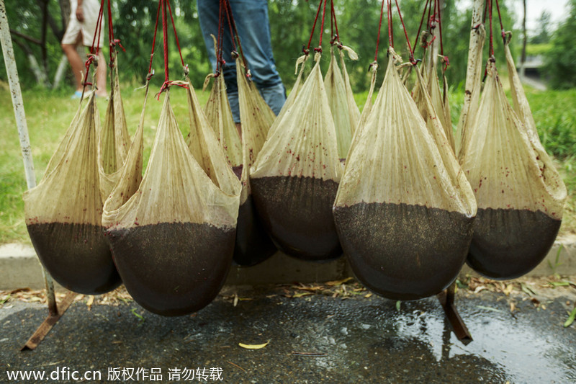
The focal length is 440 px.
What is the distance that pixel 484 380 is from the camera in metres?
1.63

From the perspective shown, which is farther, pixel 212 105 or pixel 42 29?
pixel 42 29

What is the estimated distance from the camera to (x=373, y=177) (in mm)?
1398

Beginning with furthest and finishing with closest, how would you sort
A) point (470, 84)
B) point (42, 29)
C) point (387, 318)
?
point (42, 29)
point (387, 318)
point (470, 84)

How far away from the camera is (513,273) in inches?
63.8

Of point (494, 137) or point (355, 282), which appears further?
point (355, 282)

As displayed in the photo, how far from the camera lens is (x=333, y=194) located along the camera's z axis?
5.21 feet

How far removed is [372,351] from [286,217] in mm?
675

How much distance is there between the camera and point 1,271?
223cm

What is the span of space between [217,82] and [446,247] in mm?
1066

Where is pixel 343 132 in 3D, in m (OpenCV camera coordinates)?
(0.23, -0.25, 1.85)

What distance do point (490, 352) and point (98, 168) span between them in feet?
5.48

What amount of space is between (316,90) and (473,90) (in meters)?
0.62

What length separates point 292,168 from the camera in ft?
5.21

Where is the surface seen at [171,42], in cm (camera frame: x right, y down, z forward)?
(-246, -317, 933)

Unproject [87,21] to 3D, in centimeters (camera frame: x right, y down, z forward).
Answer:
(-212, -180, 465)

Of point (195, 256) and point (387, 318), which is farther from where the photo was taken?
point (387, 318)

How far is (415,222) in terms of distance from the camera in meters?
1.38

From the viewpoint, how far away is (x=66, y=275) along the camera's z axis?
1.63m

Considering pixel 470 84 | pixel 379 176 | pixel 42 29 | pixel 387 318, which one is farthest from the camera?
pixel 42 29

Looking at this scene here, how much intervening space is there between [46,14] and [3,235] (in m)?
7.41

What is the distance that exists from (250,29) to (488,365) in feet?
6.09

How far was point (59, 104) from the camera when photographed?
15.6ft
